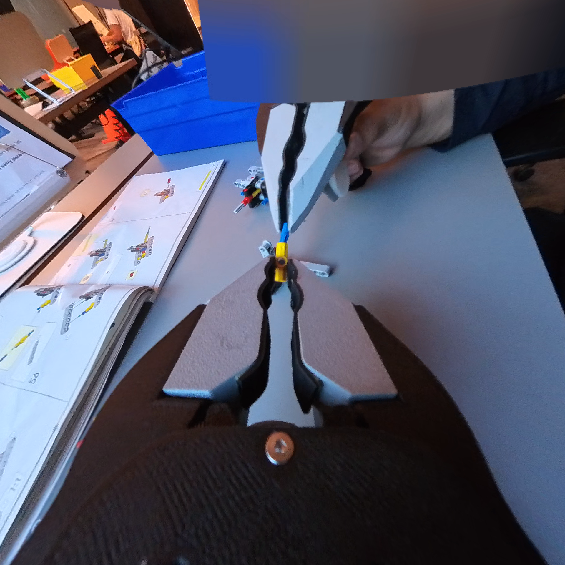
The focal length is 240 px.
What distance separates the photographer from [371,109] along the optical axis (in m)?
0.19

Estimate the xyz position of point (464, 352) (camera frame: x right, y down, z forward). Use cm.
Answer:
(11.5, 4.5, 15.0)

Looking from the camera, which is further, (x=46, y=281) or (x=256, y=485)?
(x=46, y=281)

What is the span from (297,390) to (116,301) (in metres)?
0.22

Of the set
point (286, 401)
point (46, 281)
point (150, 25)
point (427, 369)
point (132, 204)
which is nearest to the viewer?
point (427, 369)

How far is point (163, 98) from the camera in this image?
1.281ft

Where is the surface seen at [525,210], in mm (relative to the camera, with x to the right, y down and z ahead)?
(320, -95, 312)

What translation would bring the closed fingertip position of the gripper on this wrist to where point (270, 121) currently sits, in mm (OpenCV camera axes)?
(-9, -105, 24)

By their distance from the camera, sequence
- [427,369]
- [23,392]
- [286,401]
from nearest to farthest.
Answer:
[427,369] → [286,401] → [23,392]

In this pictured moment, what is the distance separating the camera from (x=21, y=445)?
0.18 m

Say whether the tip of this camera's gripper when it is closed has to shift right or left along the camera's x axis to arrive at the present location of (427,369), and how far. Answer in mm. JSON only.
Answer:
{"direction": "right", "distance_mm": 43}

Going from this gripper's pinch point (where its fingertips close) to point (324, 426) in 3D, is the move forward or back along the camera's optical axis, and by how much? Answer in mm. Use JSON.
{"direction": "back", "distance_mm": 96}

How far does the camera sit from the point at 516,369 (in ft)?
0.45

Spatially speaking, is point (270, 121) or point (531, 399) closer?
point (531, 399)

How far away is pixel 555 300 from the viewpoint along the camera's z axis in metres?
0.15

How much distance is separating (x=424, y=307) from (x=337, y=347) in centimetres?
12.8

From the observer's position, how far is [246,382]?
6.8cm

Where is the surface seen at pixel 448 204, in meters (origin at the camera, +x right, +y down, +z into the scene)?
(0.154, -0.072, 0.220)

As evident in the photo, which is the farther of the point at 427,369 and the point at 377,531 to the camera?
the point at 427,369

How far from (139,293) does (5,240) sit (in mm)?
233

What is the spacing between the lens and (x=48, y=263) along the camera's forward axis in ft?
1.21

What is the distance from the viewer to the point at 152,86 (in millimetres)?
488

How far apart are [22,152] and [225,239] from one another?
350mm

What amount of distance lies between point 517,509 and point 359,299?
0.13m

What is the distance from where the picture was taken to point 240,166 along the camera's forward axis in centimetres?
37.9

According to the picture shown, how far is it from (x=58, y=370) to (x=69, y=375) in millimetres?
17

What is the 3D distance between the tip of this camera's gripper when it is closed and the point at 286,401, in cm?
9.7
